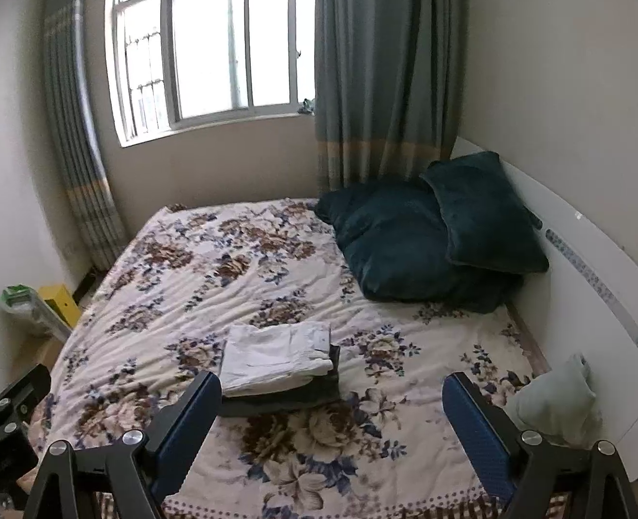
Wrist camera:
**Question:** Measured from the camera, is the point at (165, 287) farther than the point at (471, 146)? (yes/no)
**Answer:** no

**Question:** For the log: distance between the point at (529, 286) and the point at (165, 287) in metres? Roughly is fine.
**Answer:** 1.6 m

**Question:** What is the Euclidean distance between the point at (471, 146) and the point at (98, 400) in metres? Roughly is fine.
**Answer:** 2.1 m

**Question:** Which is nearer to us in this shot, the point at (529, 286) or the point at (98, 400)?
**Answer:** the point at (98, 400)

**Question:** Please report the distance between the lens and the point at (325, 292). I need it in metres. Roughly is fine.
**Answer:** 1.1 m

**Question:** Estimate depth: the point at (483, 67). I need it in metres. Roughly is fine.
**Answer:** 1.3 m

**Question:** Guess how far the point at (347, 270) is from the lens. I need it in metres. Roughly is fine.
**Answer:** 1.3 m

